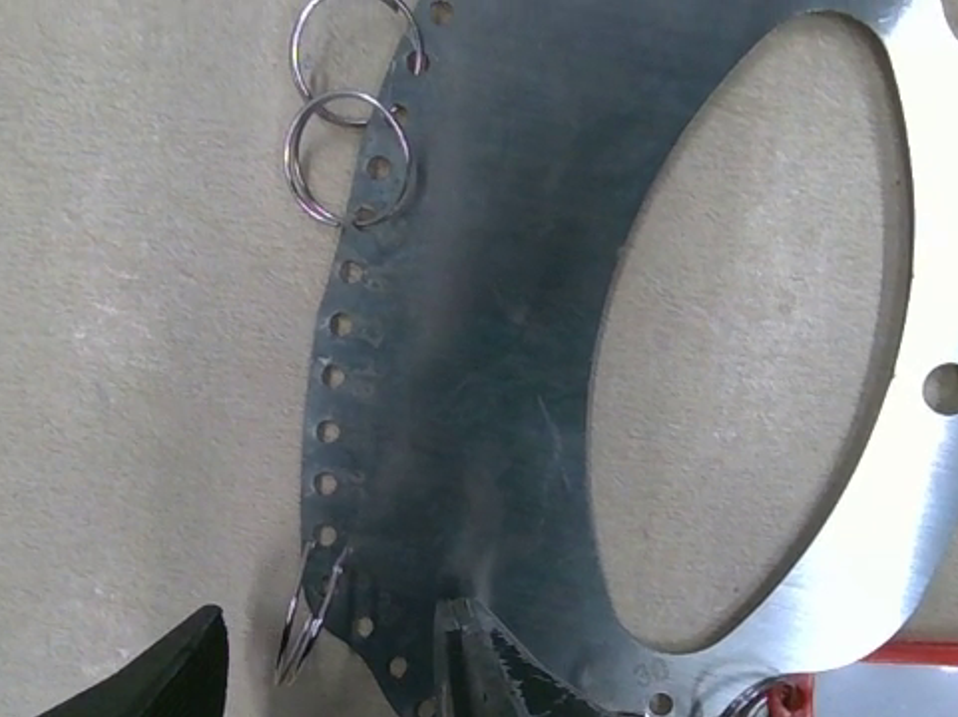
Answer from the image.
(1) Would the gripper have to move left or right to meet the red-tagged key?
A. right
B. left
Solution: A
